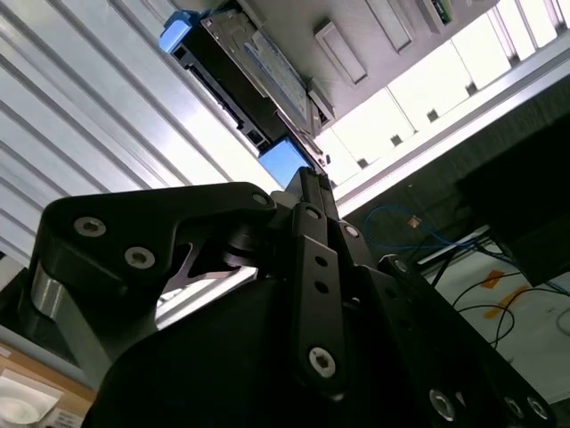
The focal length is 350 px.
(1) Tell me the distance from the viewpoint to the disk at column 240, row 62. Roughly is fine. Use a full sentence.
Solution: The disk at column 240, row 62 appears at a camera distance of 17 centimetres.
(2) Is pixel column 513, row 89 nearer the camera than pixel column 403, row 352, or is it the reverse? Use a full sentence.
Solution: Of pixel column 403, row 352 and pixel column 513, row 89, the one nearer the lens is pixel column 403, row 352.
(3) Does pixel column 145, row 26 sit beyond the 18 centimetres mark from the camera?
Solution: yes
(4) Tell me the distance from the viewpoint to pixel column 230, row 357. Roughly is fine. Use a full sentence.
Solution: Looking through the camera, pixel column 230, row 357 is about 7 centimetres away.
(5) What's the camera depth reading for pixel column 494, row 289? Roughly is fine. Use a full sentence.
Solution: The camera sees pixel column 494, row 289 at a depth of 138 centimetres.
